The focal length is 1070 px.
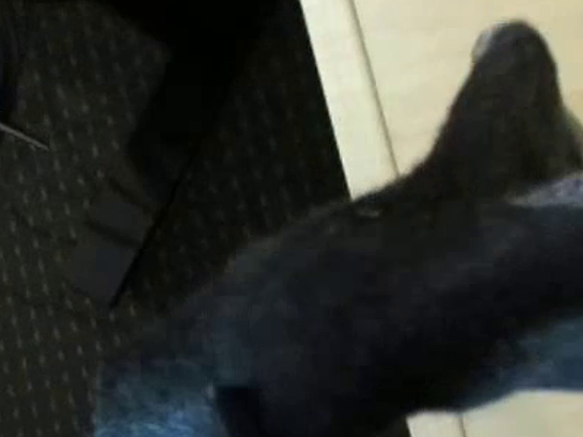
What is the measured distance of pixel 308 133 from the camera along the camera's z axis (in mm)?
1172

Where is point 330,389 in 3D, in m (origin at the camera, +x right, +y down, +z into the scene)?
(0.005, 0.024, 0.153)

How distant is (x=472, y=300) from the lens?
5.87 inches

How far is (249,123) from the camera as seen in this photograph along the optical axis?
1.190 m

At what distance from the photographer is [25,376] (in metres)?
1.249

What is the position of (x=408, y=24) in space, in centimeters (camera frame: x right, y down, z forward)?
(4.3, -7.3, 43.6)

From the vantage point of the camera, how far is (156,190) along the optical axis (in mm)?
1175

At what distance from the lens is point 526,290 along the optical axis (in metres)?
0.148

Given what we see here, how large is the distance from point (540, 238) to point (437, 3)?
0.971ft

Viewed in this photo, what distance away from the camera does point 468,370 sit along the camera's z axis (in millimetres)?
150

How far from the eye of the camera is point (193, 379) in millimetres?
170

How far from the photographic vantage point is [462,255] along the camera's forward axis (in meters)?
0.152

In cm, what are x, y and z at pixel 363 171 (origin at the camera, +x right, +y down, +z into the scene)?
(2.7, -1.8, 43.6)
